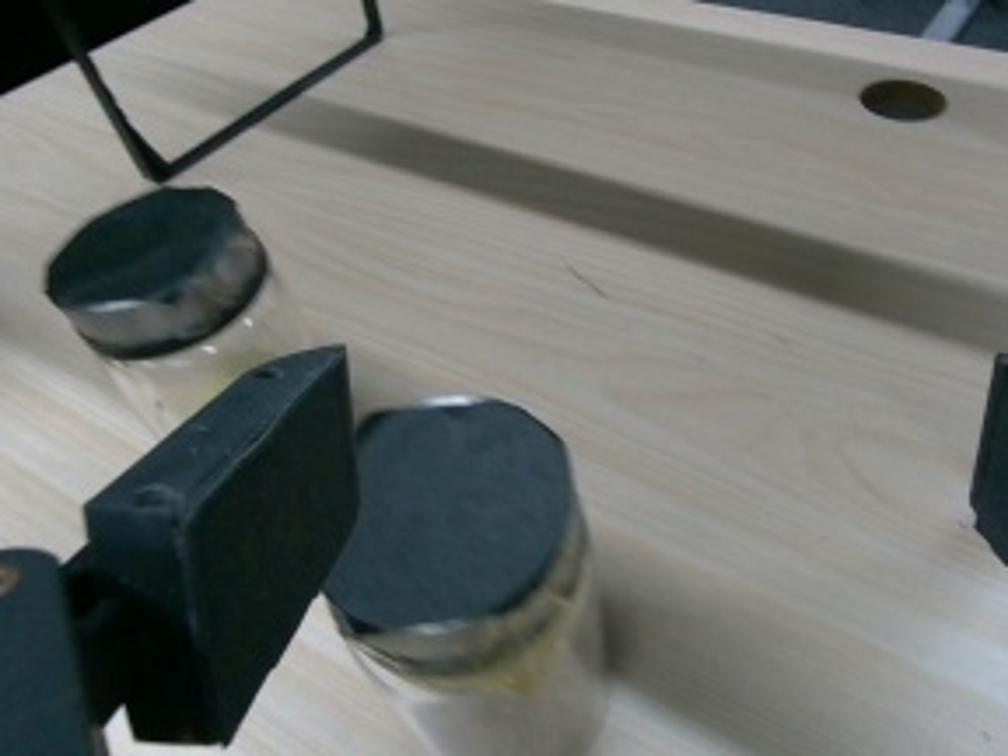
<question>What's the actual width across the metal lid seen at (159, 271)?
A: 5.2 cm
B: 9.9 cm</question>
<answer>A</answer>
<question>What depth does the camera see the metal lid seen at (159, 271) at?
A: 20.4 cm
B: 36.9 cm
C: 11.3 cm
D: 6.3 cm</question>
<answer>A</answer>
